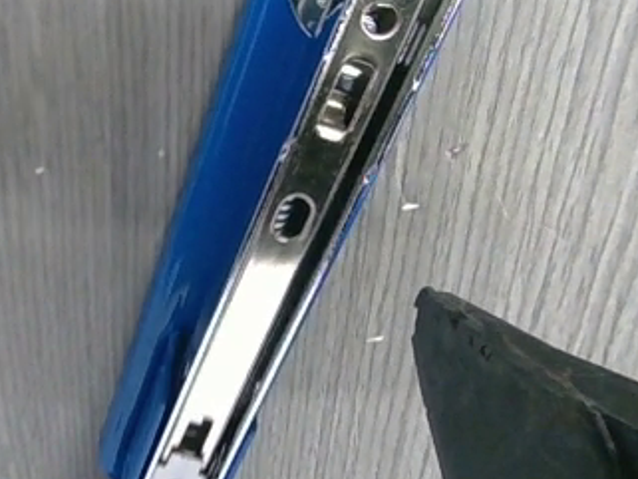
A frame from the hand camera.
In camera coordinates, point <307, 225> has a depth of 13.8 cm.
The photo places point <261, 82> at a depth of 14.2 cm.
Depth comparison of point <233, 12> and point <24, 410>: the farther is point <24, 410>.
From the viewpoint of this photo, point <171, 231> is 16.4 cm away.
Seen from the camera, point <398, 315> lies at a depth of 18.4 cm.
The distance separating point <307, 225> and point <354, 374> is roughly 6.5 cm.
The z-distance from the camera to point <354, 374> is 19.1 cm.
